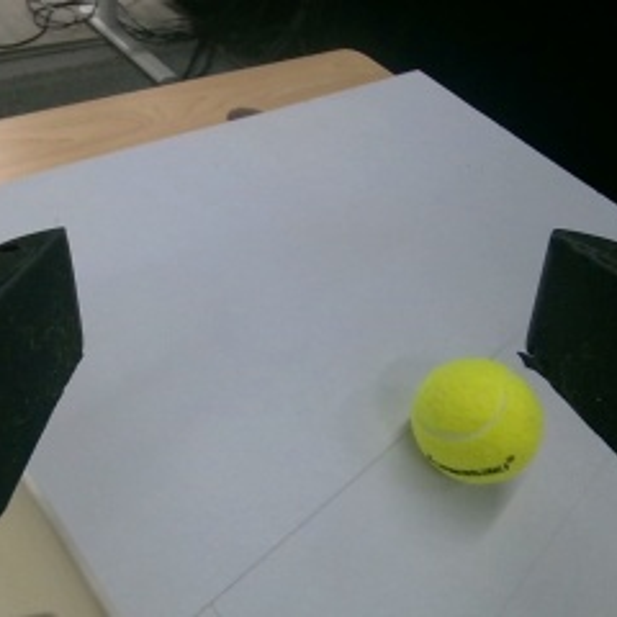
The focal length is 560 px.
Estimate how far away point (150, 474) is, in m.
0.273
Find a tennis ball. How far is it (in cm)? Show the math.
Position in the image: (476, 417)
Edges: (412, 420), (541, 420)
Size in pixels = 541 - 412 = 129 px
True size: about 6.3 cm
Depth = focal length * true size / size in pixels = 560 * 6.3 / 129 = 27.3 cm
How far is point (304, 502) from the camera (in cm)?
28.3
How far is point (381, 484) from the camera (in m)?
0.300
